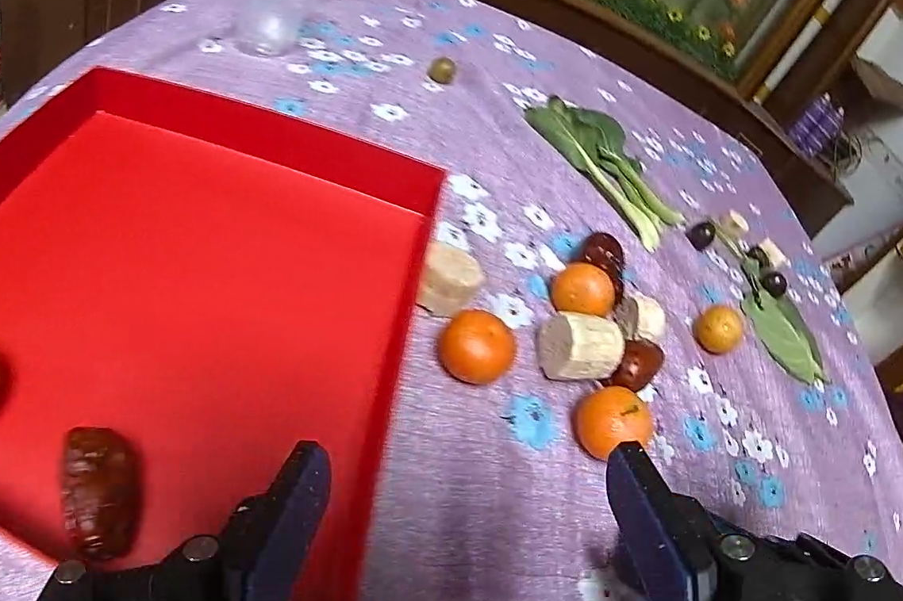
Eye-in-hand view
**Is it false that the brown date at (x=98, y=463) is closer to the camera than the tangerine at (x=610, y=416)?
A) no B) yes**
A

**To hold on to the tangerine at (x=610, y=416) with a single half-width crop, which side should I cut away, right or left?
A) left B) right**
A

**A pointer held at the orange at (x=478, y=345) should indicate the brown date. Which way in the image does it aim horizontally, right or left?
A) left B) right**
A

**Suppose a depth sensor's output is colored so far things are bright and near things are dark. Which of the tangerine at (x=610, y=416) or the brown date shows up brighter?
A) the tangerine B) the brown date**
A

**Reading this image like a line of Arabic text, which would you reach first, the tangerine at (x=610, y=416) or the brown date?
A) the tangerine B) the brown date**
A

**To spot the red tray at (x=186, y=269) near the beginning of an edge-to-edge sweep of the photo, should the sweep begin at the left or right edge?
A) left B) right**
A

